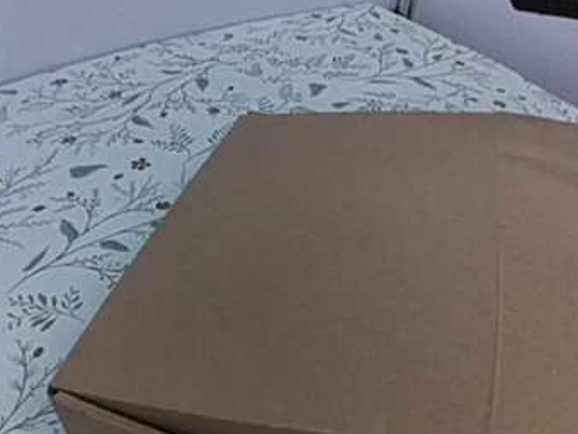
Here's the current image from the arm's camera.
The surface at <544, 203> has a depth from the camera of 11.0 in.
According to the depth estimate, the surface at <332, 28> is 29.3 in from the camera.
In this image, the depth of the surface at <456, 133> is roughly 13.6 in.
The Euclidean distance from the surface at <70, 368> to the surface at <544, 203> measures 9.6 in.
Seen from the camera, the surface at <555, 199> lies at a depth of 11.0 in.
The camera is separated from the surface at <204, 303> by 10.2 in.
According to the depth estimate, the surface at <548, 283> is 9.2 in from the camera.
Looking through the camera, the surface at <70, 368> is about 9.3 in away.
